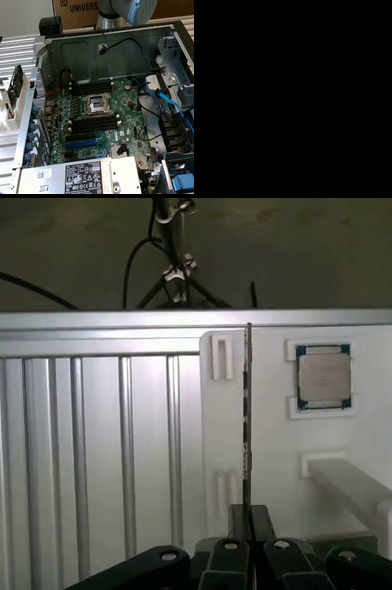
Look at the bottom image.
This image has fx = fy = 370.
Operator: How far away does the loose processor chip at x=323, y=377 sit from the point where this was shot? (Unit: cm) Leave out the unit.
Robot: 29.6
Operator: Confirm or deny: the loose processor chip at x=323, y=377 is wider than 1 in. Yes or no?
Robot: yes
